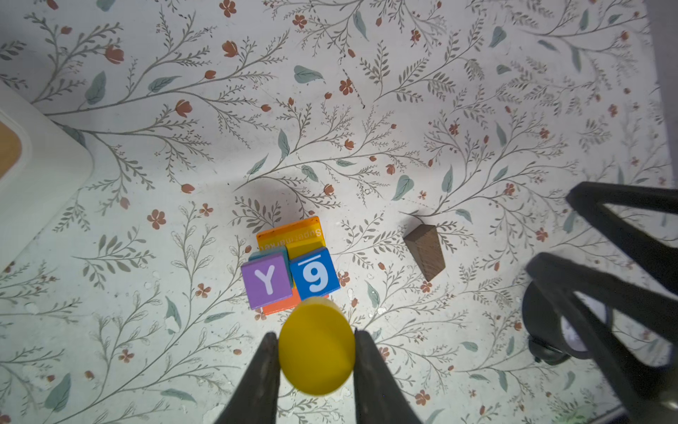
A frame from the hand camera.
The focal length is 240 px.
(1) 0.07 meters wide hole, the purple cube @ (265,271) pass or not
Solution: yes
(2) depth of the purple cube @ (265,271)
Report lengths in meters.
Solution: Around 0.163 meters.
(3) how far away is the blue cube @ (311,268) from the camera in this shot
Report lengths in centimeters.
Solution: About 16.8 centimeters from the camera.
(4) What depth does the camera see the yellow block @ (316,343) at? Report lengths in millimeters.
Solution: It's about 89 millimeters away.
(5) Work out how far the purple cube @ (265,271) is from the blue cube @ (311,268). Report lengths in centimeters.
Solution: About 3.2 centimeters.
